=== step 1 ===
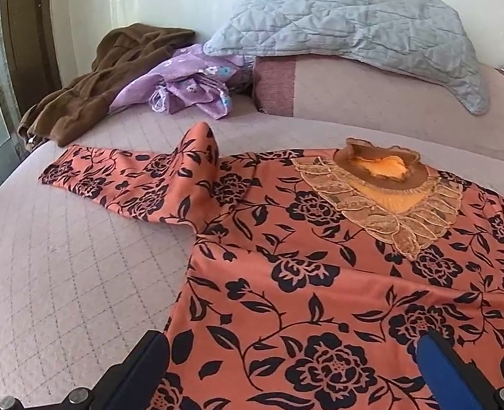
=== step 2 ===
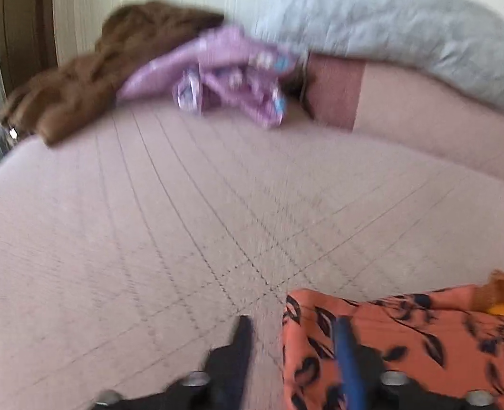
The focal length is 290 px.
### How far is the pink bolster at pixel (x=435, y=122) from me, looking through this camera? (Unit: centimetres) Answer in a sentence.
The camera is 42.8 centimeters from the pink bolster at pixel (x=435, y=122).

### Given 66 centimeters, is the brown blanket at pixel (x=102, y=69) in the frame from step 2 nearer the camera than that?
Yes

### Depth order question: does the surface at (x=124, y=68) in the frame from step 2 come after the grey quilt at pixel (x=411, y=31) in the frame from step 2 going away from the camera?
Yes

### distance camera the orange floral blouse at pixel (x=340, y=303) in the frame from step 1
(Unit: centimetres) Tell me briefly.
About 26.1 centimeters.

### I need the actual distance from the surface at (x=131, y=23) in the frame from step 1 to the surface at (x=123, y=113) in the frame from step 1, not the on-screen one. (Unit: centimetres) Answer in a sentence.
My estimate is 51.5 centimeters.

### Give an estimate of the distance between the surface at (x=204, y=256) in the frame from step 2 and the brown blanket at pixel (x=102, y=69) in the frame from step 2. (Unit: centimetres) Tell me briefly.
Looks like 41.0 centimeters.

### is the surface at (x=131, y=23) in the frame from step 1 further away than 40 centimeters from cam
Yes

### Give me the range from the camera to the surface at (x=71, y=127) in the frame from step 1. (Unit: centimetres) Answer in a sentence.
The depth is 58.1 centimeters.

